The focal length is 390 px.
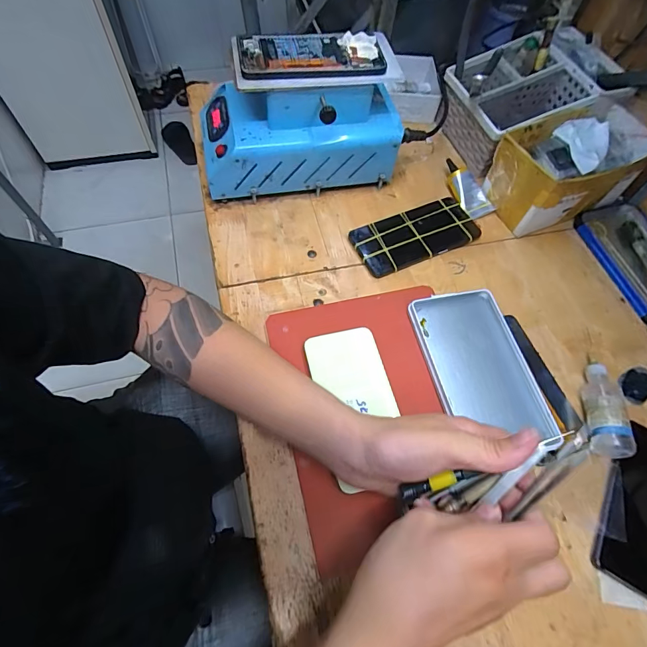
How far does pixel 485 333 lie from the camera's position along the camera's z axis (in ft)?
1.41

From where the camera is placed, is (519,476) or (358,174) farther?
(358,174)

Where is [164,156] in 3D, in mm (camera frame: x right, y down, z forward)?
(-692, -730, 1682)

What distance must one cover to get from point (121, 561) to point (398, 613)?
227mm

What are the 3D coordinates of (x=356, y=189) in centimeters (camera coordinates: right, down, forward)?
(4.7, -18.7, 53.7)

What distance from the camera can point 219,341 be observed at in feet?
1.10

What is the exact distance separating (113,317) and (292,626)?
281mm

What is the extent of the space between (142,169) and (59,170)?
0.34 meters

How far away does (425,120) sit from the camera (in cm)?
60.7

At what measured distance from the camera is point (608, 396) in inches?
14.90

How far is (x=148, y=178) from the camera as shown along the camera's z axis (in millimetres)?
1654

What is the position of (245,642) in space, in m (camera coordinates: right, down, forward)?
(-0.073, 0.298, 0.360)

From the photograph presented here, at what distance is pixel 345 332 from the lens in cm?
41.6

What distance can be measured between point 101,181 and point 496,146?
1706mm

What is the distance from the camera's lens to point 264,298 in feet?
1.47

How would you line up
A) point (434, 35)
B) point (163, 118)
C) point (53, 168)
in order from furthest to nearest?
1. point (163, 118)
2. point (53, 168)
3. point (434, 35)

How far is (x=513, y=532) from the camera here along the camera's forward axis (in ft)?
0.78

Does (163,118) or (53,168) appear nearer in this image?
(53,168)

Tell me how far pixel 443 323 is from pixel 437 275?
74mm

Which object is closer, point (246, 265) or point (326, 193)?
point (246, 265)

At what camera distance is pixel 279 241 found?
490 millimetres

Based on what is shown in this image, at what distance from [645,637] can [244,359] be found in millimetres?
403

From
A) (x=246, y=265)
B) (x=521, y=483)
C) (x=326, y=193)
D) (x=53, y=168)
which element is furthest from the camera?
(x=53, y=168)
